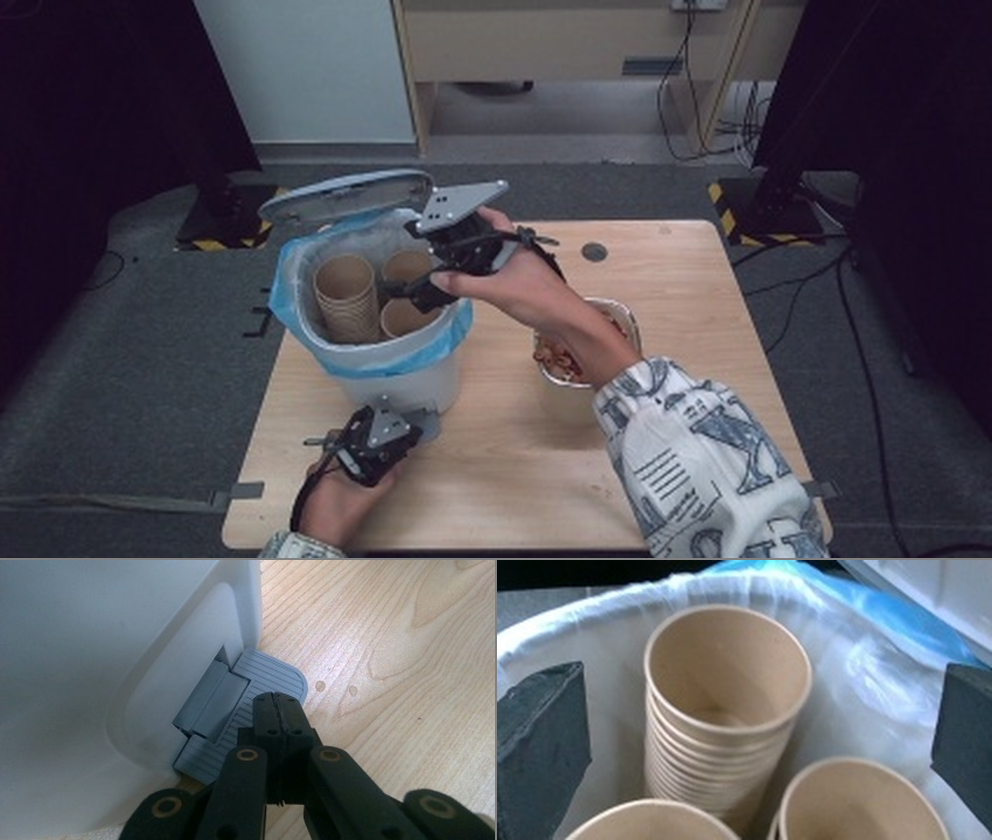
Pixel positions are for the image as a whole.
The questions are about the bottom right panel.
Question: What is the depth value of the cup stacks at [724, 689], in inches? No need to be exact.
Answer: 10 in

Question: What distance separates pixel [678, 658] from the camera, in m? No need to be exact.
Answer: 0.23 m

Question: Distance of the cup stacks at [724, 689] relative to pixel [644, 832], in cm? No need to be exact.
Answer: 9 cm

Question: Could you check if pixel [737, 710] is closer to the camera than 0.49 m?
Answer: yes

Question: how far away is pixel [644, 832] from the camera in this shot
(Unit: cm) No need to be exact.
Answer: 19 cm

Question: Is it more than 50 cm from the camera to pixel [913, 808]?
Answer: no

